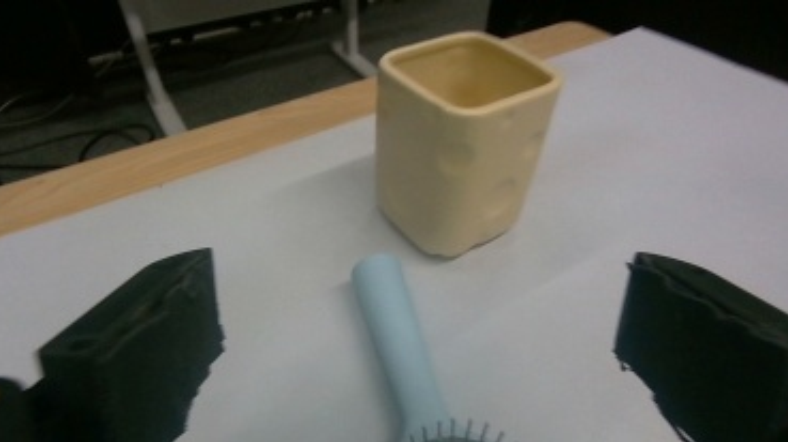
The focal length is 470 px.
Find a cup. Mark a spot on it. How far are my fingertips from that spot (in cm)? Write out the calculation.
Where the fingertips would meet: at (415, 287), depth: about 11.4 cm
Cup: at (468, 92), depth: about 30.8 cm
Ahead = object depth - fingertip depth = 30.8 - 11.4 = 19.4 cm
Right of the fingertips: about 5.2 cm
Down from the fingertips: about -11.7 cm
Distance = sqrt(ahead^2 + right^2 + down^2) = sqrt(19.4^2 + 5.2^2 + (-11.7)^2) = 23.2 cm
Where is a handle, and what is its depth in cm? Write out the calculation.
Position in the image: (376, 276)
Edges: (370, 256), (424, 425)
Size in the image = sqrt((424 - 370)^2 + (425 - 256)^2) = 177 px
Actual size: about 9.9 cm
Depth = focal length * actual size / size in the image = 470 * 9.9 / 177 = 26.3 cm
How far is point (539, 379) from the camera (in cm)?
25.4
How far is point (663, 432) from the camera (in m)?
0.234
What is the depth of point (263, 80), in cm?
181.5
